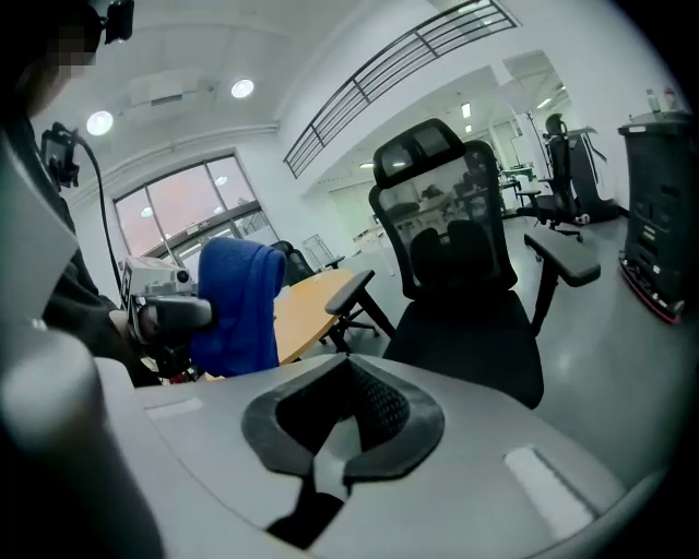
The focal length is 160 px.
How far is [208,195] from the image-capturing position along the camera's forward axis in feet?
10.39

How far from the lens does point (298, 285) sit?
1.21 meters

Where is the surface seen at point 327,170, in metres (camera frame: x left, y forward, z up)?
(0.594, 3.768, 2.579)

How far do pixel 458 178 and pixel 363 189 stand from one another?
20.199 ft

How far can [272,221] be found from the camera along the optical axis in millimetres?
4098

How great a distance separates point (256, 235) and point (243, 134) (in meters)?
3.00

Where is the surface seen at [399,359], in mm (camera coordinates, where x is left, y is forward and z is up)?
(-162, 498, -290)

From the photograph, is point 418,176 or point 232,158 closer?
point 418,176

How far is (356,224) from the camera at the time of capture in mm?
5825

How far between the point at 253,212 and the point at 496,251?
16.256ft

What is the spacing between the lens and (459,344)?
0.43 m

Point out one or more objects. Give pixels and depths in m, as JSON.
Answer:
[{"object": "chair", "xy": [463, 274], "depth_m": 0.560}, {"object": "cloth", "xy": [239, 306], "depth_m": 0.123}]

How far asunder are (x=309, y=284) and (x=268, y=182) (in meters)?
4.38

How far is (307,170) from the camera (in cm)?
405.6

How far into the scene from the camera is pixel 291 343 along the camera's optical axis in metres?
0.51

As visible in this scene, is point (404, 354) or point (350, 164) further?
point (350, 164)

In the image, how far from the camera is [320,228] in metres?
5.05

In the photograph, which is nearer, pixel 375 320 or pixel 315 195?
pixel 375 320
